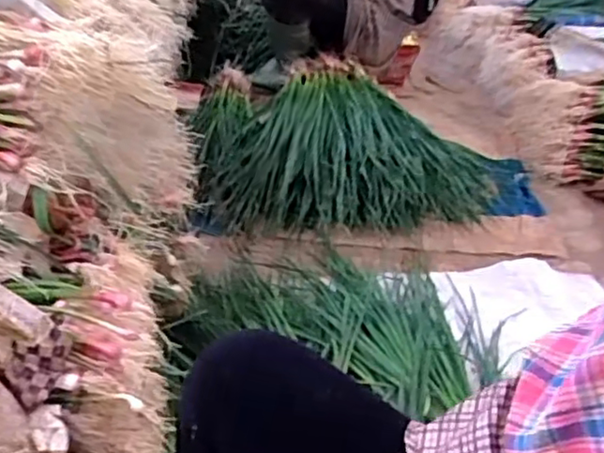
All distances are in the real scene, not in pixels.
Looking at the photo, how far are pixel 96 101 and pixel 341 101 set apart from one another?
944mm

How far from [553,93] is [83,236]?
4.357 ft

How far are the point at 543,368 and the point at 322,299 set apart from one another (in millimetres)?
776

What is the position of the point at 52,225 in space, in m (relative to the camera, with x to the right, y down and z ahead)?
(-0.258, -0.001, 0.687)

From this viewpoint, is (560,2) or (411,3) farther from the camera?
(560,2)

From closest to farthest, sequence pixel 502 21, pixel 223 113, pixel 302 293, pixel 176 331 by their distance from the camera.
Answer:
pixel 176 331 < pixel 302 293 < pixel 223 113 < pixel 502 21

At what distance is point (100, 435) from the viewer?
653 mm

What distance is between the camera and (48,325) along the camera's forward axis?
0.633 metres

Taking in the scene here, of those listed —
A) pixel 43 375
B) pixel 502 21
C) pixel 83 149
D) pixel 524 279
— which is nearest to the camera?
pixel 43 375

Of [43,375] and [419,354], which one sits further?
[419,354]

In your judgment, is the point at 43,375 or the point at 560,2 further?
the point at 560,2

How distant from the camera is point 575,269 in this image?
1362 millimetres

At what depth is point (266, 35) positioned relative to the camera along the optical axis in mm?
1882

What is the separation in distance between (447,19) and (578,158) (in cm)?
76.4

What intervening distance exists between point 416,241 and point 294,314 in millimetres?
401

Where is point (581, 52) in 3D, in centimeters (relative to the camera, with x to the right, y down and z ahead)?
(74.7, -46.6, 180.0)

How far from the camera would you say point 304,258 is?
1305 mm

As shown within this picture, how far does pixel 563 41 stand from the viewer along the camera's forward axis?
6.084ft

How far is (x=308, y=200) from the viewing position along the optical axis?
4.598 ft

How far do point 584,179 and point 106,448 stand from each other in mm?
1323

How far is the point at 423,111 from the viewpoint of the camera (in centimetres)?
187.0

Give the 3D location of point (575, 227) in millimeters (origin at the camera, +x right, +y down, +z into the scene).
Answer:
(608, 2, 1502)

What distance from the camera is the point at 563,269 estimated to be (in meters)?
1.365
